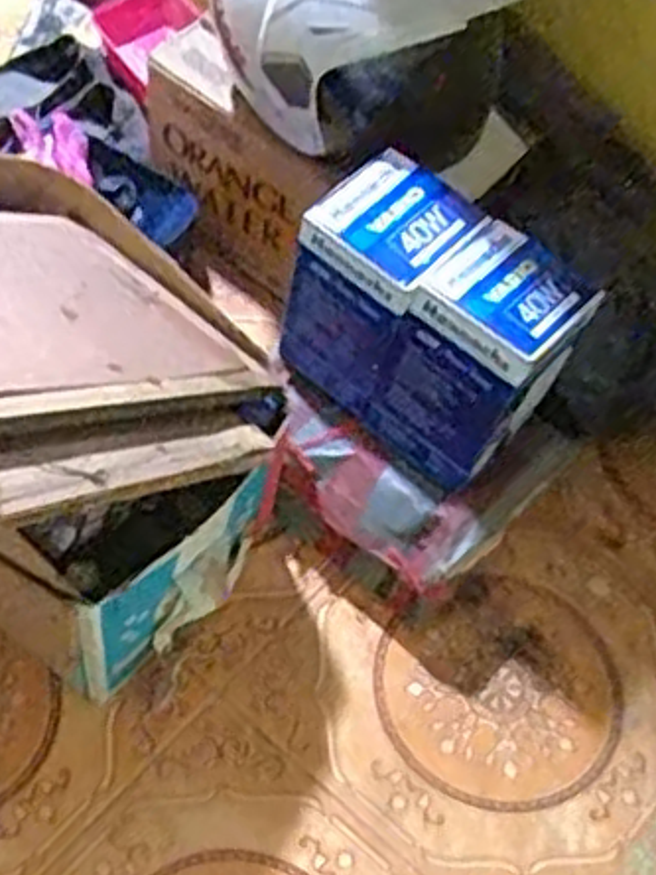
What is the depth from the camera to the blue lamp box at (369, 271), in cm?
106.6
